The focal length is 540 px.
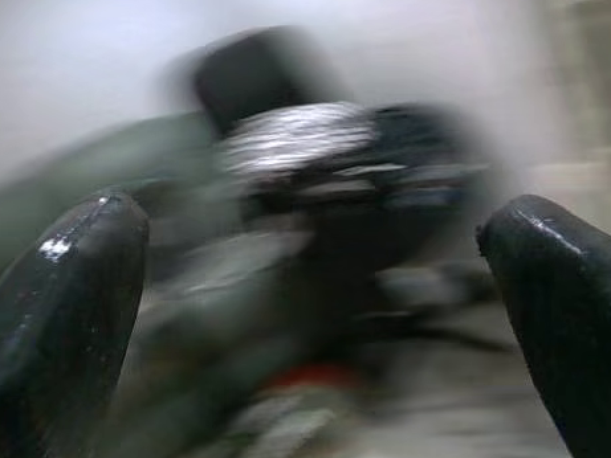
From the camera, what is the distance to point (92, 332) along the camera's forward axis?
72mm

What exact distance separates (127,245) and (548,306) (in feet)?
0.217

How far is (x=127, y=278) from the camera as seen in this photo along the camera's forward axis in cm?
8.5

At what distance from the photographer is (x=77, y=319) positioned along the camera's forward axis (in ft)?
0.223

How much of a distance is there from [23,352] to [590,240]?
0.075m

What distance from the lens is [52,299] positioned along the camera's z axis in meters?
0.065

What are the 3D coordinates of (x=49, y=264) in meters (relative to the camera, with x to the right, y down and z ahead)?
(-0.034, 0.005, 0.070)

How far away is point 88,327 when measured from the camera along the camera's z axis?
0.071 meters

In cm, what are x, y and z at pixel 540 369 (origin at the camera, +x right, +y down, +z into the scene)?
(3.7, 2.2, 8.6)

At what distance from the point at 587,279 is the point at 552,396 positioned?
2.1cm

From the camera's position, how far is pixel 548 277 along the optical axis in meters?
0.082

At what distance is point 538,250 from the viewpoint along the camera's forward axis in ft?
0.275

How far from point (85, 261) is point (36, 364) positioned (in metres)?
0.017

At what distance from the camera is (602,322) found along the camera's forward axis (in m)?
0.070

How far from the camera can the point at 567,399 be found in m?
0.079

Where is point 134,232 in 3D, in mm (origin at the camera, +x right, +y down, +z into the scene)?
(-29, 0, 90)
